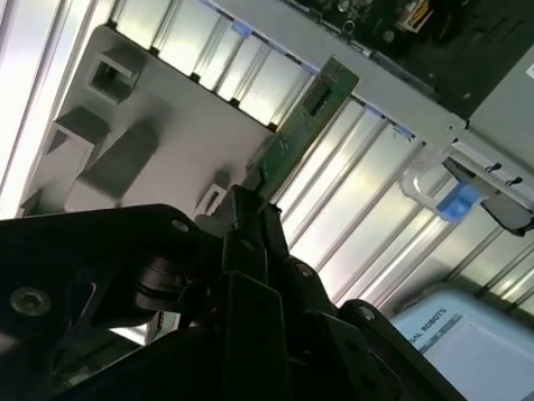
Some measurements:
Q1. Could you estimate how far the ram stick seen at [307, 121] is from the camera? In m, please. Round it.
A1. 0.16 m.

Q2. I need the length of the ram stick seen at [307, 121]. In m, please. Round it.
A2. 0.06 m.

